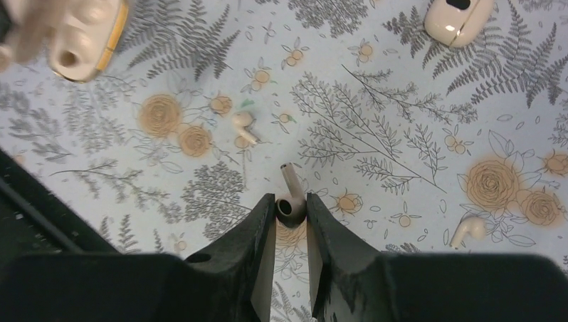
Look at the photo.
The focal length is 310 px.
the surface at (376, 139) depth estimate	25.9 centimeters
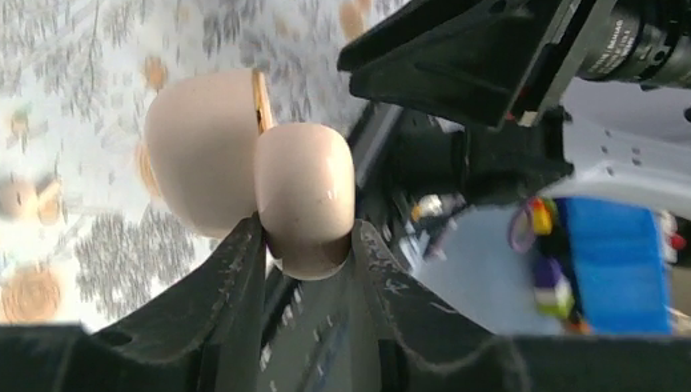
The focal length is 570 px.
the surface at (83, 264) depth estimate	28.4 centimeters
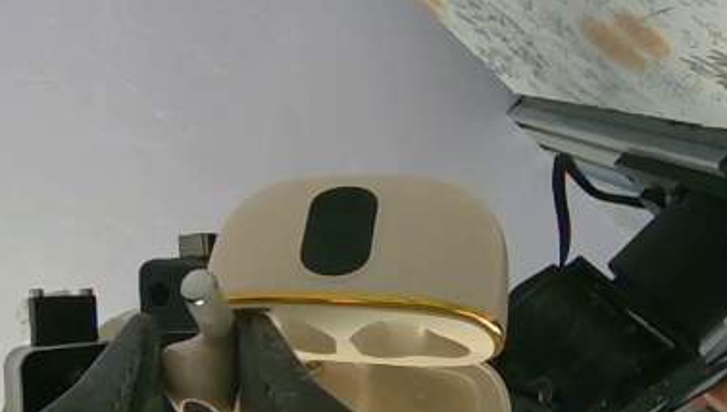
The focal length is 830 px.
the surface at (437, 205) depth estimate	15.0 centimeters
